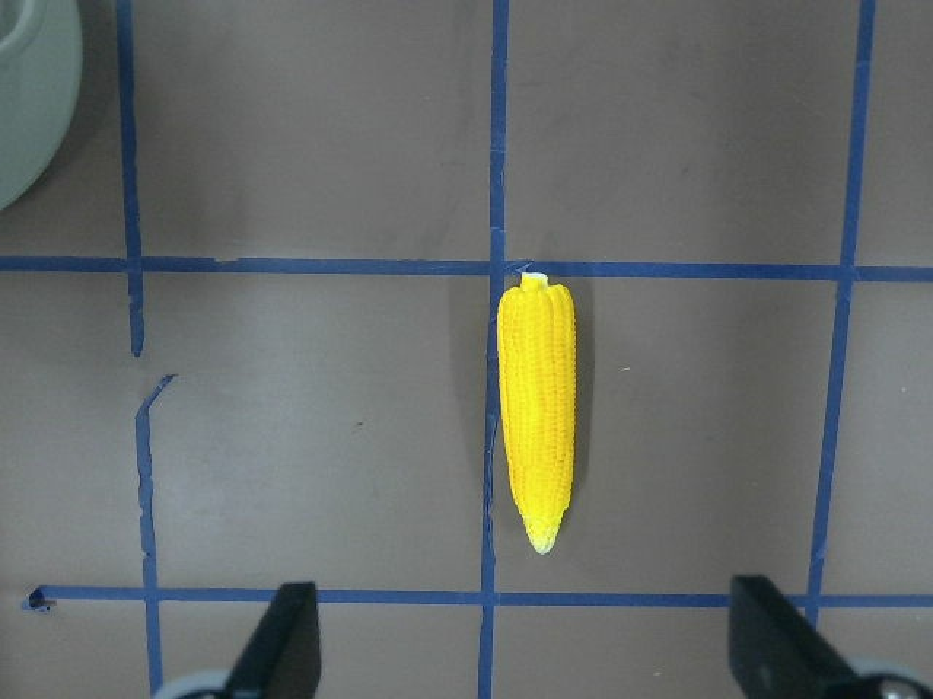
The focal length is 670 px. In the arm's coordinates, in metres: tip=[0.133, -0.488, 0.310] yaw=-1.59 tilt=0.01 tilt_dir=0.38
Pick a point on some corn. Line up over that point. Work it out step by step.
Corn: pixel (538, 415)
Going straight down, the gripper lands at: (490, 396)
Error right in the picture ≈ 0.028 m
Error up in the picture ≈ -0.005 m
Picture right, in the arm's axes = (cos(yaw), sin(yaw)) = (cos(-1.59), sin(-1.59)) = (-0.019, -1.000)
Picture up, in the arm's axes = (-sin(yaw), cos(yaw)) = (1.000, -0.019)
Move = error right × picture right + error up × picture up = 0.028 × (-0.019, -1.000) + (-0.005) × (1.000, -0.019) = (-0.006, -0.028) m
Target = tip + move = (0.133, -0.488) + (-0.006, -0.028) = (0.127, -0.516) m
Length of the move = √((-0.006)² + (-0.028)²) = 0.029 m
Lined up before the move (within 0.02 m)? 0.029 ≥ 0.02, so no
